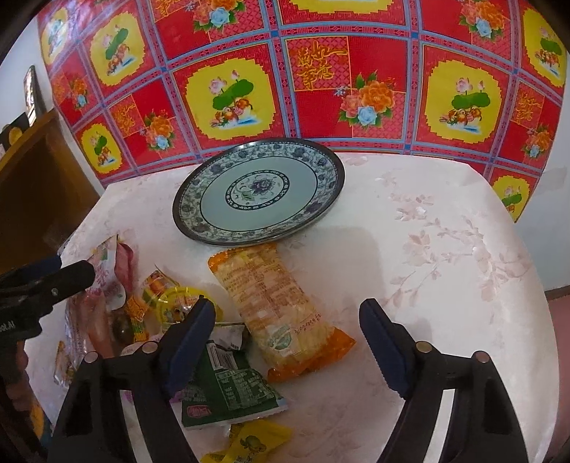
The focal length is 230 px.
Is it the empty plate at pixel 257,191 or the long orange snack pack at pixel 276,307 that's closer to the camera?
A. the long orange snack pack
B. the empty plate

A

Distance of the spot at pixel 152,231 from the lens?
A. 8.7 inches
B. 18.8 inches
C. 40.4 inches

A

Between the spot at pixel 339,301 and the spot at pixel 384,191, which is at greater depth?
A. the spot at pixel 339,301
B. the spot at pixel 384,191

B

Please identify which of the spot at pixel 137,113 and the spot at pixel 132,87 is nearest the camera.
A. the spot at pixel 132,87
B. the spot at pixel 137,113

A

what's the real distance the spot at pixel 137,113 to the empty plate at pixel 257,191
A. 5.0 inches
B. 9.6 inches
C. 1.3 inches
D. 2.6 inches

B

